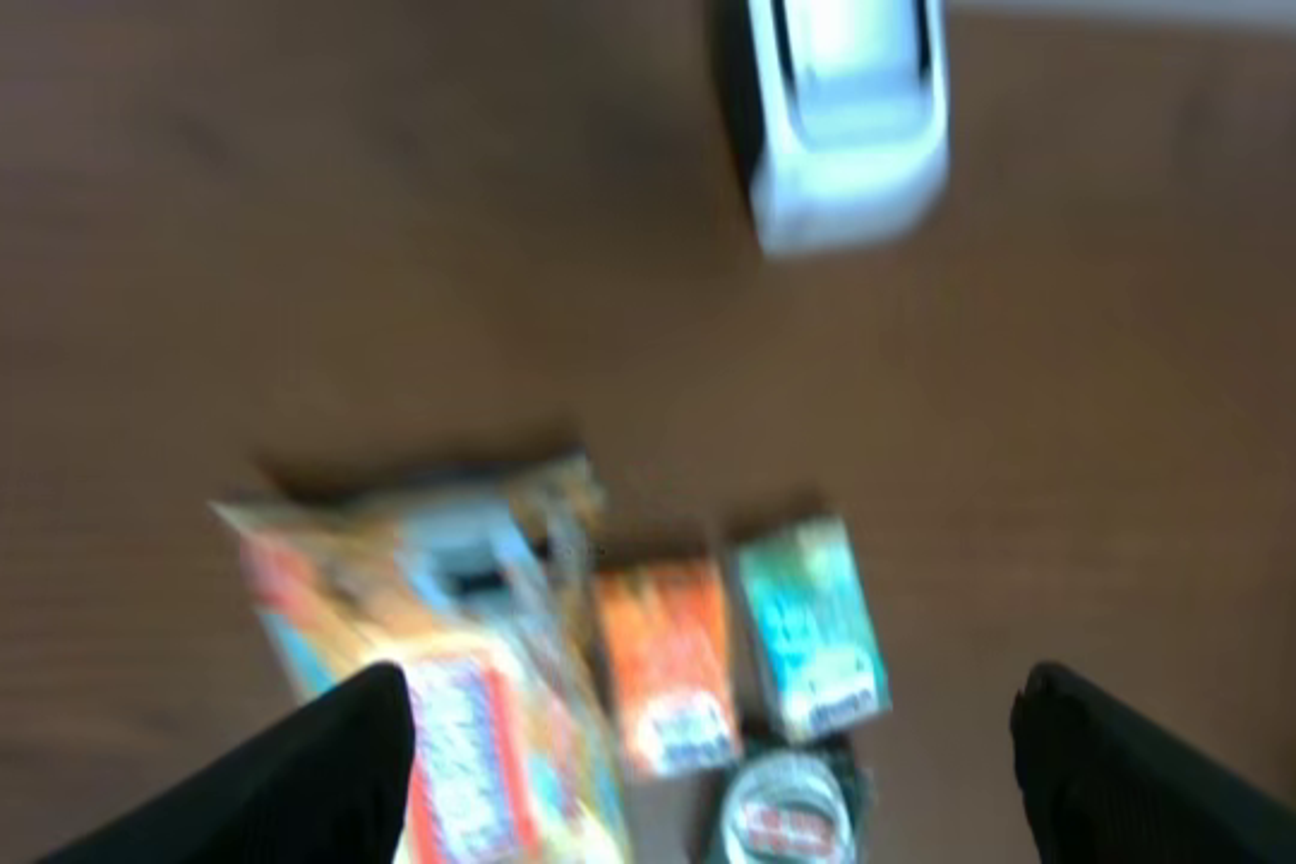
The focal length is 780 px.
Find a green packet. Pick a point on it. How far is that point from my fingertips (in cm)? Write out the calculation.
Where the fingertips would meet: pixel (698, 709), depth ≈ 9.5 cm
Green packet: pixel (822, 658), depth ≈ 33.0 cm
Forward = object depth − fingertip depth = 33.0 − 9.5 = 23.5 cm
Right of the fingertips ≈ 5.0 cm
Down from the fingertips ≈ 6.1 cm
Straight-line distance = √(forward² + right² + down²) = √(23.5² + 5.0² + 6.1²) = 24.8 cm
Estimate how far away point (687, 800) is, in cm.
34.2
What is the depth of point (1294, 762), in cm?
41.3
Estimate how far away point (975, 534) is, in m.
0.392
